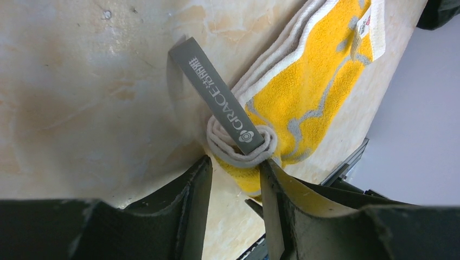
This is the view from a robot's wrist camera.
Width of the grey label at (187, 54) please.
[A] 0.026m
[B] 0.012m
Answer: [B] 0.012m
Quick question, how long is the grey label at (187, 54)?
[A] 0.214m
[B] 0.064m
[C] 0.116m
Answer: [B] 0.064m
Which object has the greater depth, the yellow towel at (293, 89) or the grey label at (187, 54)?
[A] the yellow towel
[B] the grey label
Answer: [A] the yellow towel
